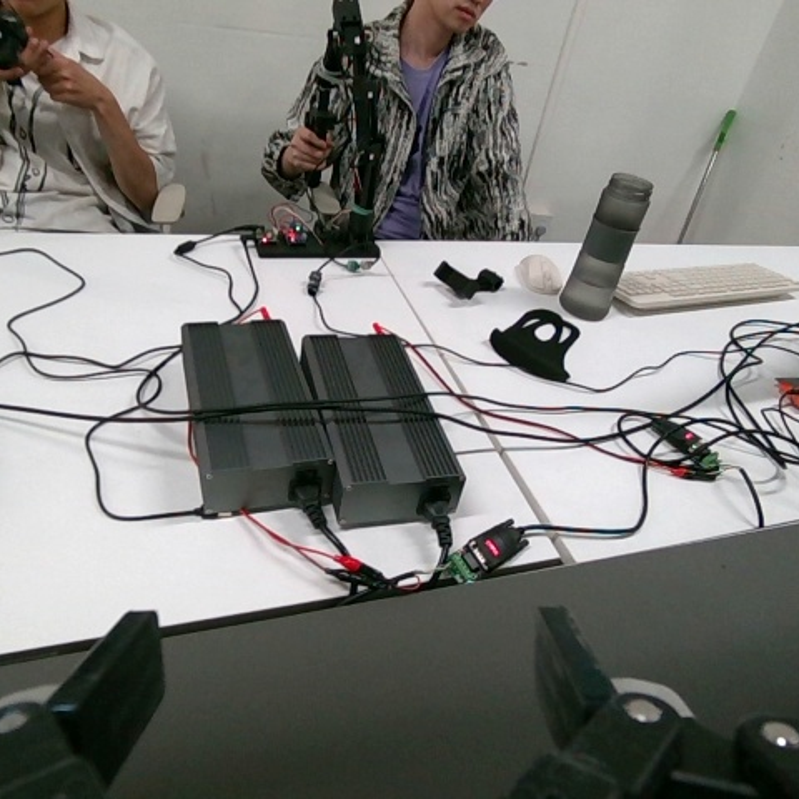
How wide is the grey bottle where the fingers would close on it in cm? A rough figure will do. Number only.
7
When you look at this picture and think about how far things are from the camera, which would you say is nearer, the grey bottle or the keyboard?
grey bottle
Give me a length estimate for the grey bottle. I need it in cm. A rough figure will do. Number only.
22
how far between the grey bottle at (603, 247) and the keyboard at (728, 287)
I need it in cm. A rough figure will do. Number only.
37
